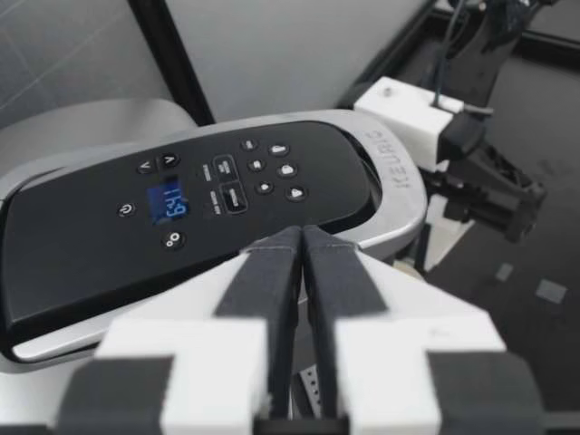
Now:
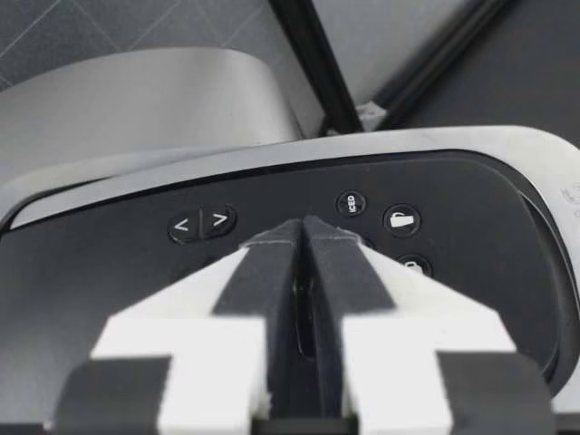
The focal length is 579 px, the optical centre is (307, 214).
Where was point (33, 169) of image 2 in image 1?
[31, 163]
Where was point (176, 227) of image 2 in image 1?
[142, 166]
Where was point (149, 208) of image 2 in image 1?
[121, 163]
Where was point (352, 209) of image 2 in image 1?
[250, 146]
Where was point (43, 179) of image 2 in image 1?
[38, 168]
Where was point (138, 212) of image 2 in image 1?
[113, 166]
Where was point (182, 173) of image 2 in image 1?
[140, 147]
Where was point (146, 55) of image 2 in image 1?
[103, 105]
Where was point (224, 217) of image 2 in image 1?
[172, 158]
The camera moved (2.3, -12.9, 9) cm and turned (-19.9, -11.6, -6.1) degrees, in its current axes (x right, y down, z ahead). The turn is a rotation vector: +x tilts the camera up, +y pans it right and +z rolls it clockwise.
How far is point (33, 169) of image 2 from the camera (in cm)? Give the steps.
Same point in image 1: (31, 163)
Lens distortion: small
With the camera's turn undone = (31, 163) rotated by (19.9, 11.6, 6.1) degrees = (162, -68)
Disparity in y = -68 − 169 = -237 px
Pixels from centre = -68 − 214 = -282 px
Depth = (focal length × move down − pixels from centre × move ahead) ÷ disparity = (579 × (-12.9) − (-282) × 9) ÷ (-237) = (-7469.1 − (-2538)) ÷ (-237) = -4931.1 ÷ (-237) = 20.8 cm
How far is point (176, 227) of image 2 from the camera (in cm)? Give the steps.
Same point in image 1: (142, 166)
Lens distortion: small
With the camera's turn undone = (142, 166) rotated by (19.9, 11.6, 6.1) degrees = (272, -59)
Disparity in y = -59 − 227 = -286 px
Pixels from centre = -59 − 214 = -273 px
Depth = (focal length × move down − pixels from centre × move ahead) ÷ disparity = (579 × (-12.9) − (-273) × 9) ÷ (-286) = (-7469.1 − (-2457)) ÷ (-286) = -5012.1 ÷ (-286) = 17.5 cm
